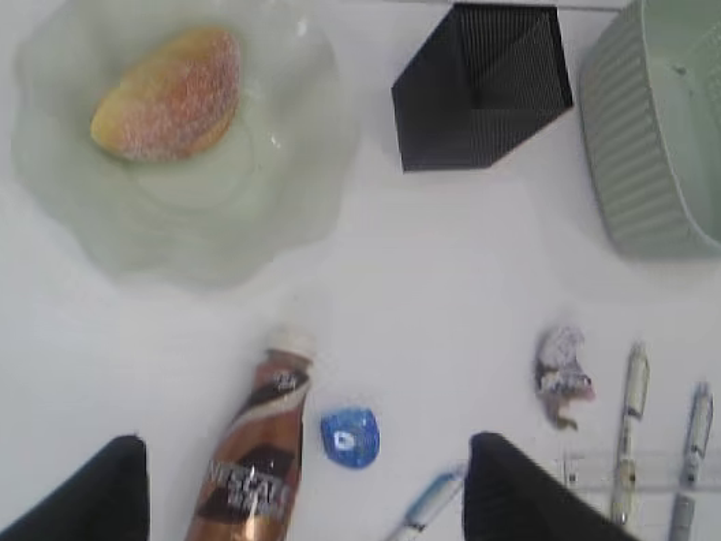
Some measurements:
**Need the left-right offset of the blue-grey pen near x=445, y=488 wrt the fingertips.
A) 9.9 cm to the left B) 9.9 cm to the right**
B)

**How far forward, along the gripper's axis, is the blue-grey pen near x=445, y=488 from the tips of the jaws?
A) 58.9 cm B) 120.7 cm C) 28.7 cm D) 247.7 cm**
C)

